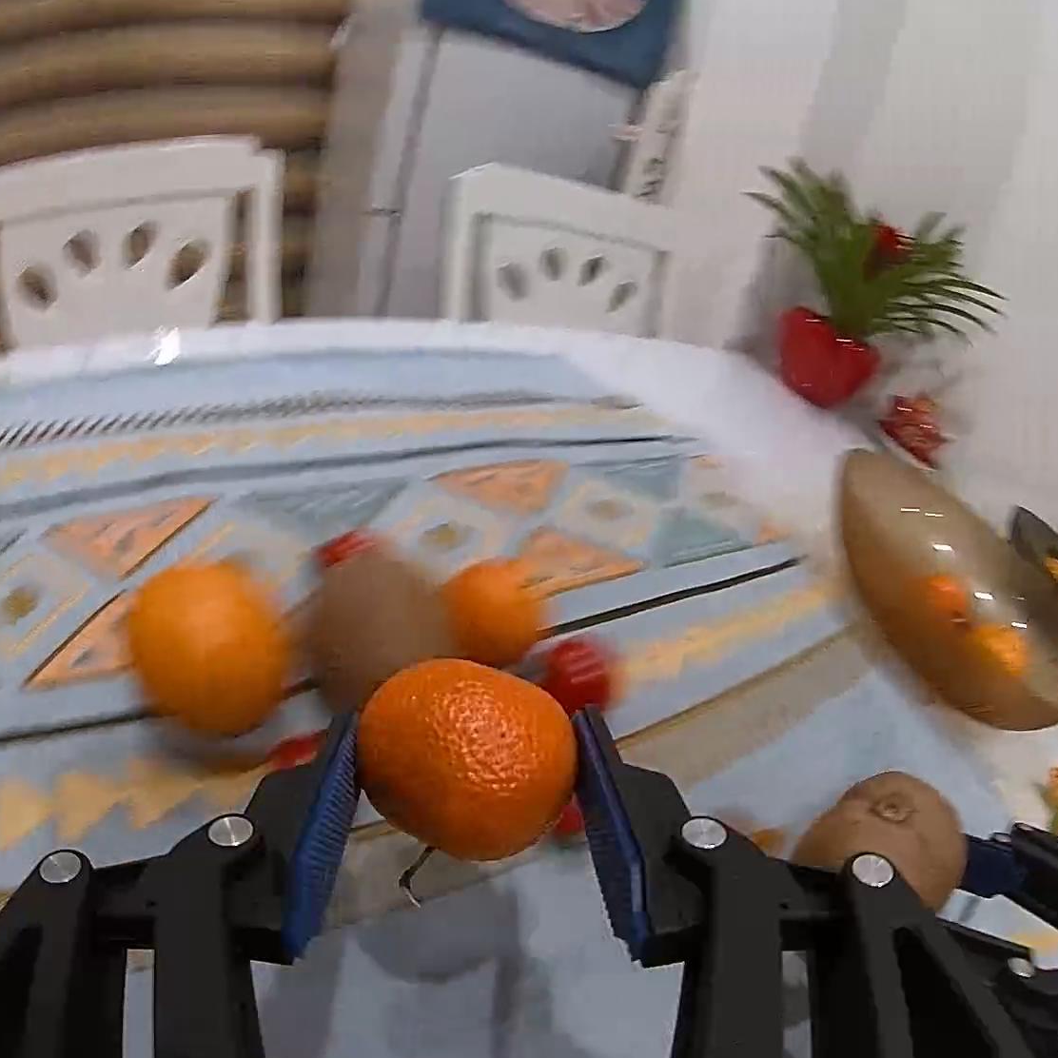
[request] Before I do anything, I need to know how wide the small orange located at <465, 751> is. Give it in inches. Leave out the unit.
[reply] 1.7
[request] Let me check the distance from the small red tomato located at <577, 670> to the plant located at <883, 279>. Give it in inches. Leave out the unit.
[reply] 28.4
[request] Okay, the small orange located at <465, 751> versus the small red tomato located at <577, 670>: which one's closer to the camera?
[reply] small orange
